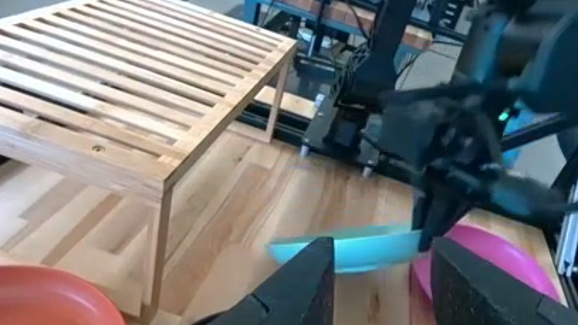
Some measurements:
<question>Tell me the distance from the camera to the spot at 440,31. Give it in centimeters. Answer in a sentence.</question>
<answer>The spot at 440,31 lies at roughly 184.1 centimetres from the camera.</answer>
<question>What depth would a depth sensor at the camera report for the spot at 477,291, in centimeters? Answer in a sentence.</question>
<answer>As far as I can tell, the spot at 477,291 is 7.3 centimetres from the camera.</answer>
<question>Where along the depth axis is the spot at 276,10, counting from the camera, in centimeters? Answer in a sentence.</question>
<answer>The range from the camera to the spot at 276,10 is 181.2 centimetres.</answer>
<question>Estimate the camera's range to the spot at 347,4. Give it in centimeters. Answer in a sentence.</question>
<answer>The spot at 347,4 is at a depth of 173.6 centimetres.</answer>
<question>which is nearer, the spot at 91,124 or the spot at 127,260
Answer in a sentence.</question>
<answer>Of the spot at 91,124 and the spot at 127,260, the shallower in depth is the spot at 91,124.</answer>
